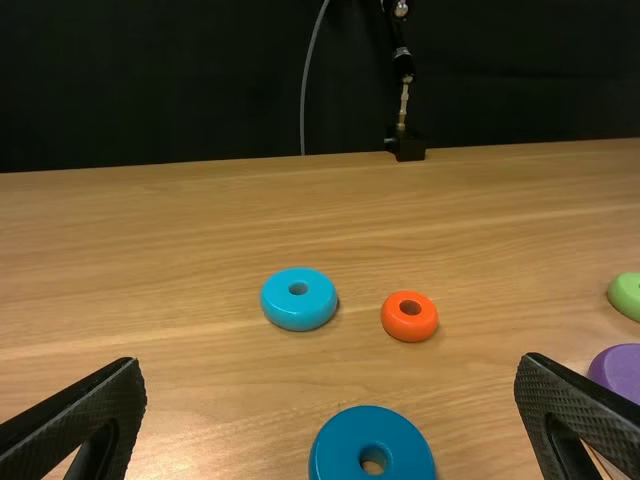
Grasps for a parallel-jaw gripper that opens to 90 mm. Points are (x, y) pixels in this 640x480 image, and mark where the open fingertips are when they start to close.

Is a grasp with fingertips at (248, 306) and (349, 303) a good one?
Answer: Yes

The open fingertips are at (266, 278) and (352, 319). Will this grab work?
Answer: Yes

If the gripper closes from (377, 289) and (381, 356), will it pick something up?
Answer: No

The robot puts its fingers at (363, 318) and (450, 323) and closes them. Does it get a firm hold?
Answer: Yes

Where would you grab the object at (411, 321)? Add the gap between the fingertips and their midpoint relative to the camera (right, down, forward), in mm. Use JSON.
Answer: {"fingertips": [[366, 313], [450, 331]], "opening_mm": 65, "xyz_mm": [65, 66, 304]}

